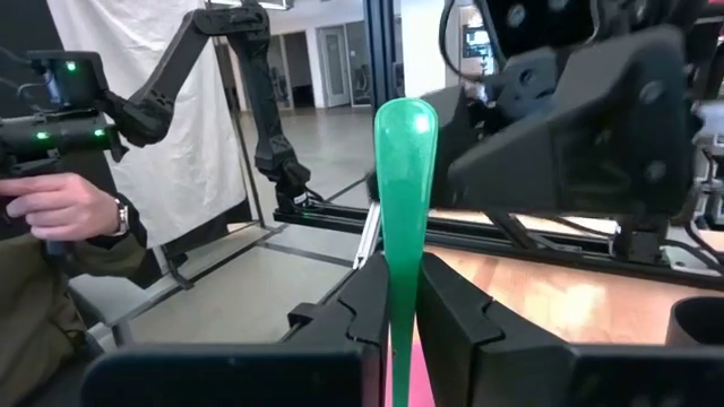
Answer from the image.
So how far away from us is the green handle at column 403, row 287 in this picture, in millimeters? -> Approximately 98 mm.
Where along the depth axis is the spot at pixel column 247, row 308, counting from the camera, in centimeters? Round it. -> About 191 cm from the camera.
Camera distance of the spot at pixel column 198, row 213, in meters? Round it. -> 2.37 m.
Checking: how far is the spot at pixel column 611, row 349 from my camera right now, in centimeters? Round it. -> I'd estimate 3 cm.
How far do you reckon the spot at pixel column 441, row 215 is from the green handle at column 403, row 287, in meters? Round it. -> About 0.63 m, straight-line.
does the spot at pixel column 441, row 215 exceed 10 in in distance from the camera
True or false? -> True
